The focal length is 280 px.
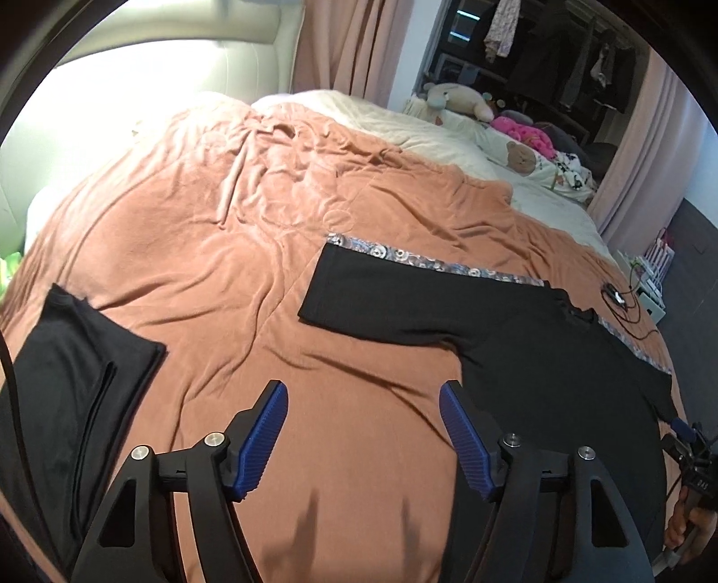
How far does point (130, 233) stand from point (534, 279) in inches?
27.35

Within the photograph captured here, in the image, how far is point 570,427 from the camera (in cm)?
27.9

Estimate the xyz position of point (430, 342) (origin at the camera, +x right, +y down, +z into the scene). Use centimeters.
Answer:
(8.7, 3.9, 33.2)

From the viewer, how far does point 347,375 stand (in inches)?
10.91

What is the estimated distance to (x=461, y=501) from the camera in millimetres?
200

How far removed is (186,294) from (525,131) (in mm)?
1753

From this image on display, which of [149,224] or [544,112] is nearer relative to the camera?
[149,224]

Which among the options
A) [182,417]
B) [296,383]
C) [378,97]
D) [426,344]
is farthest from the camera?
[378,97]

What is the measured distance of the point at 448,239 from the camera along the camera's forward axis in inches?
19.33

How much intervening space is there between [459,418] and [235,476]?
0.074 meters

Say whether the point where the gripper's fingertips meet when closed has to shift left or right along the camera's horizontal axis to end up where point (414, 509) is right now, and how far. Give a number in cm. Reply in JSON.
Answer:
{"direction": "right", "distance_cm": 4.8}

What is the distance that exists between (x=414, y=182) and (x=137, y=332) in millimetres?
643

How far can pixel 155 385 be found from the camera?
0.209 metres

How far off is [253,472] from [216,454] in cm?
1.3

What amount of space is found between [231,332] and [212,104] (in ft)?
1.710

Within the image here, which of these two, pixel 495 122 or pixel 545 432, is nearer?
pixel 545 432

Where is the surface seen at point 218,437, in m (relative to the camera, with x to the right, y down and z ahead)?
(-0.044, 0.040, 0.072)

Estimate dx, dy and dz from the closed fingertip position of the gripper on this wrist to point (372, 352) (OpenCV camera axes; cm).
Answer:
(1.4, 1.2, 17.8)

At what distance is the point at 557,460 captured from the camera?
0.196 ft

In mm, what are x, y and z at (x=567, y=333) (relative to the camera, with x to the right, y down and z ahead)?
(386, 43, 408)

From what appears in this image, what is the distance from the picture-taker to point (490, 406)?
0.908 feet

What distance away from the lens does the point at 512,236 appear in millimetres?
552

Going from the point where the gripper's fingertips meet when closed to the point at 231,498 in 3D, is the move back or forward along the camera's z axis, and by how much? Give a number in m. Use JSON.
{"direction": "back", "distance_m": 0.074}

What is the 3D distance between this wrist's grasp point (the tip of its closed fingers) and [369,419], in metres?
0.136

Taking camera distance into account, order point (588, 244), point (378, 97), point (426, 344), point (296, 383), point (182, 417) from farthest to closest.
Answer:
1. point (378, 97)
2. point (588, 244)
3. point (426, 344)
4. point (296, 383)
5. point (182, 417)

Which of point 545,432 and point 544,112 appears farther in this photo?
point 544,112

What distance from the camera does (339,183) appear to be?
538mm
